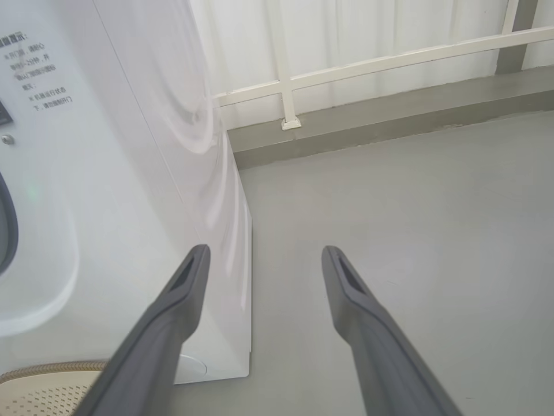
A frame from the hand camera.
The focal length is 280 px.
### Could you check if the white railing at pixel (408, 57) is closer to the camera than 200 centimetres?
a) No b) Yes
b)

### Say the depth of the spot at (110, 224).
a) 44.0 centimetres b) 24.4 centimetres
b)

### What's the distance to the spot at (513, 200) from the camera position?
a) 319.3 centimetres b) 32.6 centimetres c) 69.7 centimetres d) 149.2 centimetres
c)

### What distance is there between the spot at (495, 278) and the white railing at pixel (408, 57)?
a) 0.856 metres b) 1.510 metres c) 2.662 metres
a)

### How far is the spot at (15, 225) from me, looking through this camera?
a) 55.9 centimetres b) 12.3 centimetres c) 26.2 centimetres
c)

